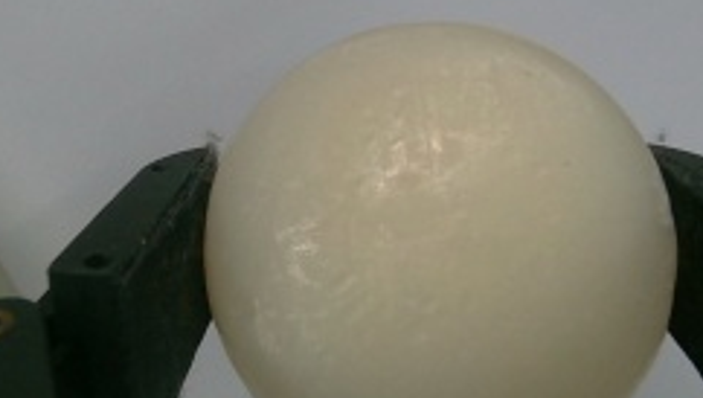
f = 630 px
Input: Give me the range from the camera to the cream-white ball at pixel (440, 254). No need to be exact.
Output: Estimated at 7 centimetres.
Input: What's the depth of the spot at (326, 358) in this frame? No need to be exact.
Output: I'd say 7 centimetres.
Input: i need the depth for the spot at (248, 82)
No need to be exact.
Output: Its depth is about 22 centimetres.
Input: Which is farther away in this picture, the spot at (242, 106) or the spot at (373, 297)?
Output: Looks like the spot at (242, 106).
